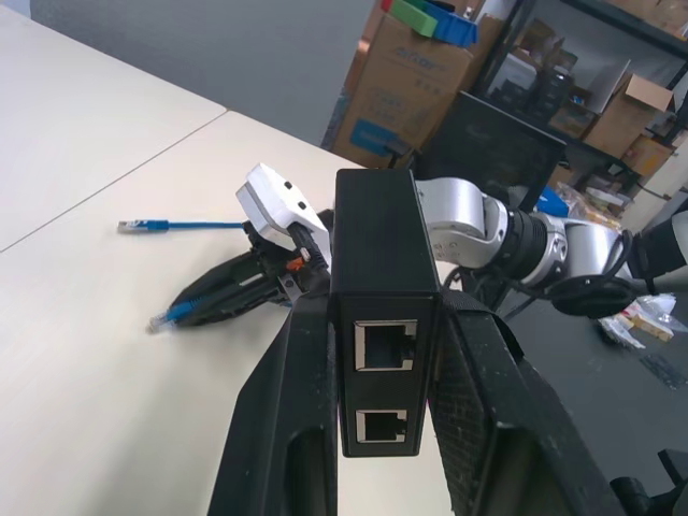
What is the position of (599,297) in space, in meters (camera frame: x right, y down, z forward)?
(0.221, 0.032, 0.362)

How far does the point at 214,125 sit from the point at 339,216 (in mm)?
624

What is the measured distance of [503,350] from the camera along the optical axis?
68 mm

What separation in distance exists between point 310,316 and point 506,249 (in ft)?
1.064

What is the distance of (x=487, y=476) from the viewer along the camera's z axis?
63 millimetres

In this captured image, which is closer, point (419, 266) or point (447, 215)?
point (419, 266)

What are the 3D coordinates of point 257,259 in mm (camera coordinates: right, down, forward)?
(-67, 0, 327)

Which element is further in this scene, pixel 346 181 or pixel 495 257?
pixel 495 257

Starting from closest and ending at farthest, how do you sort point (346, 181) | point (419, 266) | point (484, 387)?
point (484, 387), point (419, 266), point (346, 181)

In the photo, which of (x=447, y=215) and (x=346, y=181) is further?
(x=447, y=215)

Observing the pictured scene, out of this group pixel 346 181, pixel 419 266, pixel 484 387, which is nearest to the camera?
pixel 484 387

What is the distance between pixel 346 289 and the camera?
81 mm

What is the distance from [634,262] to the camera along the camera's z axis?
36.0 cm

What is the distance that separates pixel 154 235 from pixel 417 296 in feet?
1.217

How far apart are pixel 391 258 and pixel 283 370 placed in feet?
0.114

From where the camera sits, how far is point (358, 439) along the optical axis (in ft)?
0.316

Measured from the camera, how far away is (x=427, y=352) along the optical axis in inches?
3.29

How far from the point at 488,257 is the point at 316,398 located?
13.33 inches

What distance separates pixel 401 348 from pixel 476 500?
0.028 meters

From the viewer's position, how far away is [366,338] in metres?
0.083

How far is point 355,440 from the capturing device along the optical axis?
9.6 cm

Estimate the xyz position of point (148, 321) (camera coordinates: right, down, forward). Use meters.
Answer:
(-0.148, 0.047, 0.318)

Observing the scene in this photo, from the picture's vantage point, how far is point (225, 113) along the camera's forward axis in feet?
2.364
